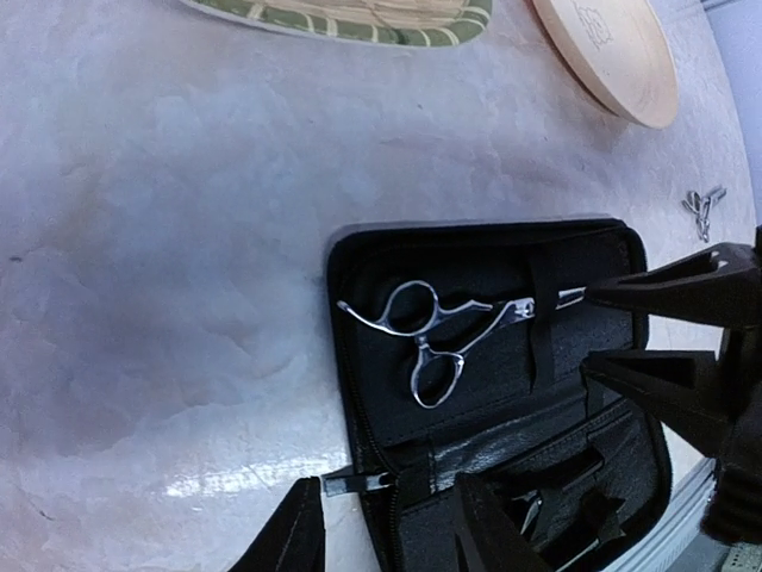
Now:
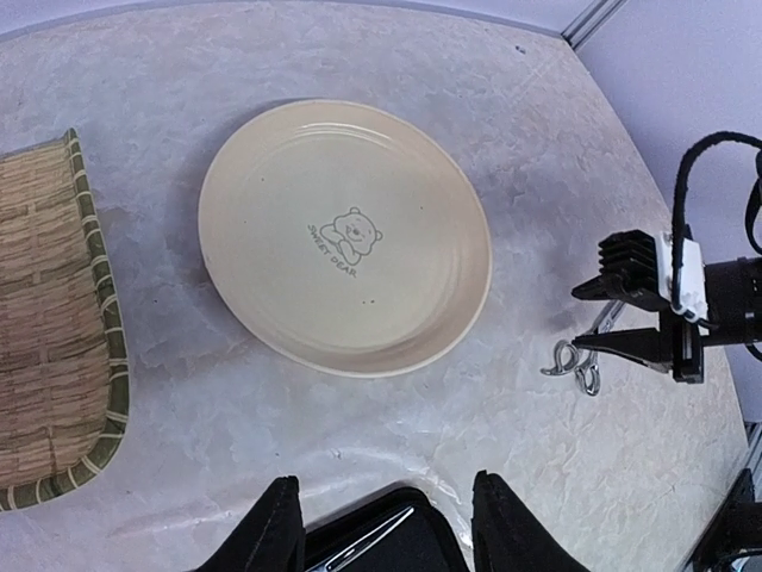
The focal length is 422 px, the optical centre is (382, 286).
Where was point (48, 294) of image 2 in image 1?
out of view
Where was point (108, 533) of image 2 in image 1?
[382, 140]
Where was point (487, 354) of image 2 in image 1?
[659, 162]
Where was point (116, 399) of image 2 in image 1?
[479, 2]
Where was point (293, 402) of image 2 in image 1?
[559, 107]
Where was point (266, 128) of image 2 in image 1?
out of view
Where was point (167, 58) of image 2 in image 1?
out of view
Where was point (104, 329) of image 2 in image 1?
out of view
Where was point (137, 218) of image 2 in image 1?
out of view
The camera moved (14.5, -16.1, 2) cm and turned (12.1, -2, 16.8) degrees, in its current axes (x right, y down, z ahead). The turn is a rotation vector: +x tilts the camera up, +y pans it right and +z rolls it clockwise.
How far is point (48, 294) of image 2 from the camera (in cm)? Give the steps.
Match in image 1: out of view, so can't triangulate
Estimated depth ≈ 18.8 cm
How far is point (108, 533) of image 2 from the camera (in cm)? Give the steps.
Match in image 1: (382, 140)
Lens distortion: too large to triangulate
Estimated depth ≈ 17.0 cm
